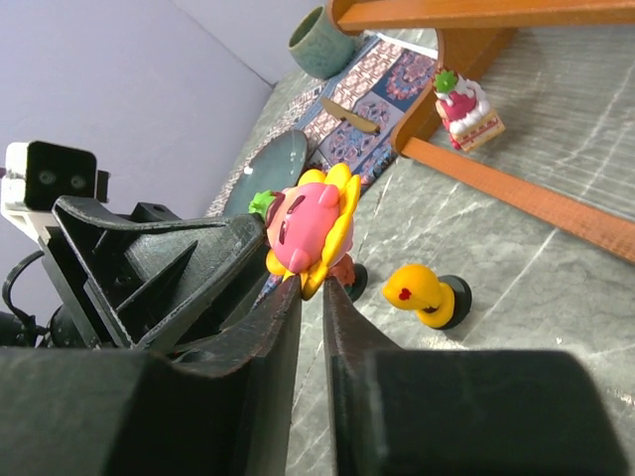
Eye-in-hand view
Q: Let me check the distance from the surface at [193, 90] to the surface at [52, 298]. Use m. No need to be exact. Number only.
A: 0.50
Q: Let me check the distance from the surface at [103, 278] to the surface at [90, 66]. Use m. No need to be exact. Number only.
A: 0.71
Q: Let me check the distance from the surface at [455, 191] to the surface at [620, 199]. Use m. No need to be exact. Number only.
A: 0.13
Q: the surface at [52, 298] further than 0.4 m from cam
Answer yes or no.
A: Yes
